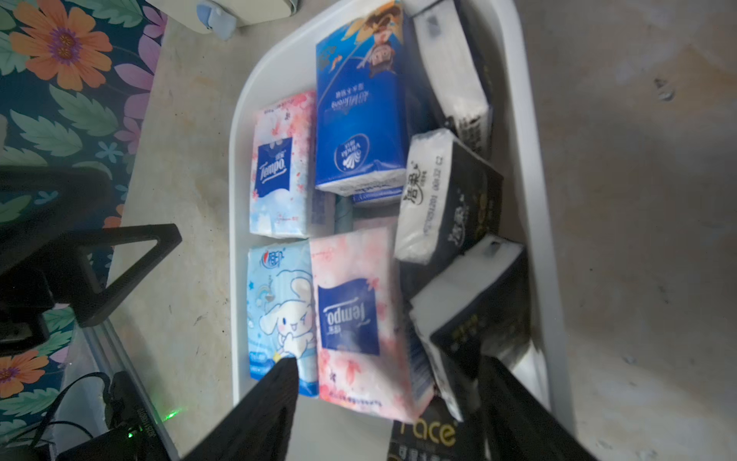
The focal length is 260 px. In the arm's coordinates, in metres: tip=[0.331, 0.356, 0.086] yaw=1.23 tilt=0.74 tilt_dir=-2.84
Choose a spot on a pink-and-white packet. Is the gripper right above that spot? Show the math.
Pink-and-white packet: pixel (355, 315)
Where the gripper would land: (388, 365)
Gap right in the picture ≈ -0.014 m
Gap up in the picture ≈ 0.016 m
Picture right, in the arm's axes = (cos(yaw), sin(yaw)) = (cos(1.23), sin(1.23)) = (0.334, 0.942)
Picture up, in the arm's axes = (-sin(yaw), cos(yaw)) = (-0.942, 0.334)
Move = gap right * picture right + gap up * picture up = -0.014 * (0.334, 0.942) + 0.016 * (-0.942, 0.334) = (-0.020, -0.008) m
New position = tip + move = (0.331, 0.356) + (-0.020, -0.008) = (0.311, 0.348) m
Length of the move = sqrt((-0.020)^2 + (-0.008)^2) = 0.022 m
Lined up (within 0.02 m)? 0.022 >= 0.02, so no
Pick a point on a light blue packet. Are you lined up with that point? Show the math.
Light blue packet: pixel (275, 311)
Where the gripper would land: (388, 365)
Gap right in the picture ≈ -0.064 m
Gap up in the picture ≈ 0.013 m
Picture right, in the arm's axes = (cos(yaw), sin(yaw)) = (cos(1.23), sin(1.23)) = (0.334, 0.942)
Picture up, in the arm's axes = (-sin(yaw), cos(yaw)) = (-0.942, 0.334)
Move = gap right * picture right + gap up * picture up = -0.064 * (0.334, 0.942) + 0.013 * (-0.942, 0.334) = (-0.034, -0.056) m
New position = tip + move = (0.331, 0.356) + (-0.034, -0.056) = (0.297, 0.300) m
Length of the move = sqrt((-0.034)^2 + (-0.056)^2) = 0.066 m
Lined up (within 0.02 m)? 0.066 >= 0.02, so no
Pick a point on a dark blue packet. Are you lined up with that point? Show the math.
Dark blue packet: pixel (358, 119)
Where the gripper would land: (388, 365)
Gap right in the picture ≈ -0.012 m
Gap up in the picture ≈ 0.096 m
Picture right, in the arm's axes = (cos(yaw), sin(yaw)) = (cos(1.23), sin(1.23)) = (0.334, 0.942)
Picture up, in the arm's axes = (-sin(yaw), cos(yaw)) = (-0.942, 0.334)
Move = gap right * picture right + gap up * picture up = -0.012 * (0.334, 0.942) + 0.096 * (-0.942, 0.334) = (-0.094, 0.021) m
New position = tip + move = (0.331, 0.356) + (-0.094, 0.021) = (0.237, 0.377) m
Length of the move = sqrt((-0.094)^2 + 0.021^2) = 0.096 m
Lined up (within 0.02 m)? 0.096 >= 0.02, so no
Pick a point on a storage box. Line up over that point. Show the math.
Storage box: pixel (240, 200)
Where the gripper would land: (388, 365)
Gap right in the picture ≈ -0.095 m
Gap up in the picture ≈ 0.070 m
Picture right, in the arm's axes = (cos(yaw), sin(yaw)) = (cos(1.23), sin(1.23)) = (0.334, 0.942)
Picture up, in the arm's axes = (-sin(yaw), cos(yaw)) = (-0.942, 0.334)
Move = gap right * picture right + gap up * picture up = -0.095 * (0.334, 0.942) + 0.070 * (-0.942, 0.334) = (-0.098, -0.066) m
New position = tip + move = (0.331, 0.356) + (-0.098, -0.066) = (0.233, 0.290) m
Length of the move = sqrt((-0.098)^2 + (-0.066)^2) = 0.118 m
Lined up before moving (within 0.02 m)? 0.118 >= 0.02, so no
